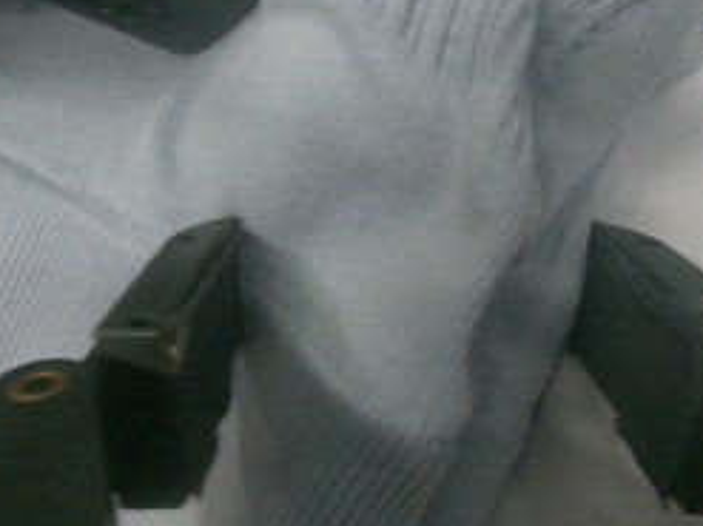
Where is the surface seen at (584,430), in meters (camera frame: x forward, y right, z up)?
(0.096, 0.036, -0.026)

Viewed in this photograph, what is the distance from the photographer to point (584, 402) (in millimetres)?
96

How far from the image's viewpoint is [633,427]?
8.1cm

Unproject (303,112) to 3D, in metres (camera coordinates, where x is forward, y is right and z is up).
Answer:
(0.120, -0.009, 0.030)

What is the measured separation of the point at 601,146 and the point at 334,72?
1.98 inches

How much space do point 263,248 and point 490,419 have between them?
44 millimetres

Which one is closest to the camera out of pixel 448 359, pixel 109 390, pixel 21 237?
pixel 109 390

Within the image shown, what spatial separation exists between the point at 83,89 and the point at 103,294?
0.183 ft

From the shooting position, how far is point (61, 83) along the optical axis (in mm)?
146

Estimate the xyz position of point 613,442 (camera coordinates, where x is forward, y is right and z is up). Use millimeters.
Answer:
(107, 45, -31)

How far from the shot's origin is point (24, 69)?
5.81 inches

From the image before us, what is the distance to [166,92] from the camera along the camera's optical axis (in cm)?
14.2

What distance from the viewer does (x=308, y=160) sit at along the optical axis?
11.8 cm

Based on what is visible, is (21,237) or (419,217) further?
(21,237)

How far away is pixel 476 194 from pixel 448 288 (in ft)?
0.05

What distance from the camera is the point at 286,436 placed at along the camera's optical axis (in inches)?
3.53

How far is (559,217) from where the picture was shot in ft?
0.32

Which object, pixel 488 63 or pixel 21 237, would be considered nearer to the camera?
pixel 488 63

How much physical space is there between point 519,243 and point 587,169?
0.060ft

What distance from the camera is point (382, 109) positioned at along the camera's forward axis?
98 mm

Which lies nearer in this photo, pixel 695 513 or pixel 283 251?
pixel 695 513

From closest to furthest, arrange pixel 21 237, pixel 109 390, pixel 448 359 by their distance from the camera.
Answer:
pixel 109 390, pixel 448 359, pixel 21 237

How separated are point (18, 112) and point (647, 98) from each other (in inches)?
5.37
